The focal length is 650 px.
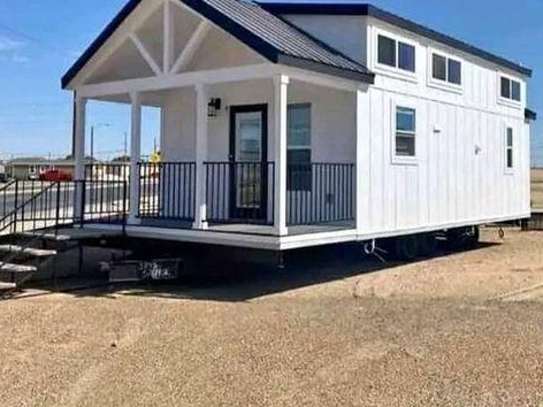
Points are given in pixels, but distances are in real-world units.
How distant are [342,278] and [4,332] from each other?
17.6ft

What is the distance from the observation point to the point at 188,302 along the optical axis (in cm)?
881

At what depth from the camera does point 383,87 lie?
35.7ft

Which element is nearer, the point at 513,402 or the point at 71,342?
the point at 513,402

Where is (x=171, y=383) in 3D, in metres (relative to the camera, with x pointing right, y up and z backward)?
(-0.79, -1.45, -5.38)

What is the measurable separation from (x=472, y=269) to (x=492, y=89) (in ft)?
16.1

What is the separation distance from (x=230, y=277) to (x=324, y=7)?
16.0 ft

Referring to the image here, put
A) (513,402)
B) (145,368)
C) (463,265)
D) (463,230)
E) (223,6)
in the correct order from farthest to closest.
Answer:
1. (463,230)
2. (463,265)
3. (223,6)
4. (145,368)
5. (513,402)

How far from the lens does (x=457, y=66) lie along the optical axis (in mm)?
13005

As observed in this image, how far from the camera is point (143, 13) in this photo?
10816 mm

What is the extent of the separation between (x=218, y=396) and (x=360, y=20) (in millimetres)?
7453

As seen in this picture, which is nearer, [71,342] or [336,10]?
[71,342]

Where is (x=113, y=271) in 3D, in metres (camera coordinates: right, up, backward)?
(-2.33, -1.01, -9.93)

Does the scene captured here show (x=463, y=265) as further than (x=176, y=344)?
Yes

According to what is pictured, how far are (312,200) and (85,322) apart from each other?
16.5 ft

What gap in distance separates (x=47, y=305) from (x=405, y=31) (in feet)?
24.4

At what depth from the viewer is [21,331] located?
7.25m

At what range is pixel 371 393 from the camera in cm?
503

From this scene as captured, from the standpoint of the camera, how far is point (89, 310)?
8.34 m

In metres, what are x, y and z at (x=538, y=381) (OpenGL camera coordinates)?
(2.18, -1.45, -5.21)

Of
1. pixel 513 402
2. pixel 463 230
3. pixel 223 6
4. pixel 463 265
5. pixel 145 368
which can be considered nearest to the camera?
pixel 513 402

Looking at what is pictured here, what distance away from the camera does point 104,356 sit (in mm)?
6233

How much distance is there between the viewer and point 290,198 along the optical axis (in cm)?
1189
